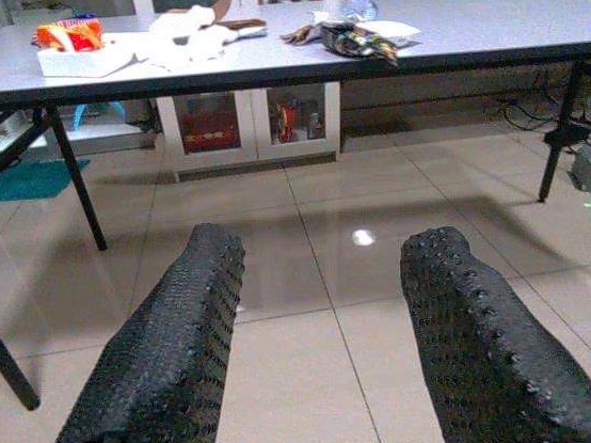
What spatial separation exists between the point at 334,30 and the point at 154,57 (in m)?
0.279

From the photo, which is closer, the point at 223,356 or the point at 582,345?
the point at 223,356

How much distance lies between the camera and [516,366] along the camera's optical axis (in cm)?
6.1

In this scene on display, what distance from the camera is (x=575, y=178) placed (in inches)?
62.23

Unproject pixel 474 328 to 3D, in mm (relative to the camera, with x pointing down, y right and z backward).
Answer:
(17, 28, -69)

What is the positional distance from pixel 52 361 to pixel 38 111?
0.633 m

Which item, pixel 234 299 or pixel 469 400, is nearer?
pixel 469 400

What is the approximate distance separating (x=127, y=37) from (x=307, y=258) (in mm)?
806

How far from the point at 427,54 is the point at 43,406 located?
1062 millimetres

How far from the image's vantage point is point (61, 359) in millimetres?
1080

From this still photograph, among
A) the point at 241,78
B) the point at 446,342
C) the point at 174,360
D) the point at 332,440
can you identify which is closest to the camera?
the point at 174,360

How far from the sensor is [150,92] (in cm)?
60.4

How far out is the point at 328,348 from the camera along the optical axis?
1057 millimetres

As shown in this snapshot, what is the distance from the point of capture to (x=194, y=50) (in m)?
0.658

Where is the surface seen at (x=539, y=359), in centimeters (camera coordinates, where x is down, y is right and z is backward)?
(1.9, 3.4, -6.2)

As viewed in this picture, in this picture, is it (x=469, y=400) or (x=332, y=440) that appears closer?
(x=469, y=400)

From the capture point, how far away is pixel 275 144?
1694 mm

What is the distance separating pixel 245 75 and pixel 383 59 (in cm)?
19.3

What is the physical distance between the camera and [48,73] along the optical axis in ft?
2.059

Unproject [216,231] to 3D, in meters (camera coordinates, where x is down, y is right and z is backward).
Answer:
(0.002, -0.018, -0.097)

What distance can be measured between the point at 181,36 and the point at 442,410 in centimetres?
75.8

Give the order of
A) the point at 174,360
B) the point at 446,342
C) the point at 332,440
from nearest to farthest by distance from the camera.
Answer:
1. the point at 174,360
2. the point at 446,342
3. the point at 332,440

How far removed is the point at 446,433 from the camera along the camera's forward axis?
0.083 meters
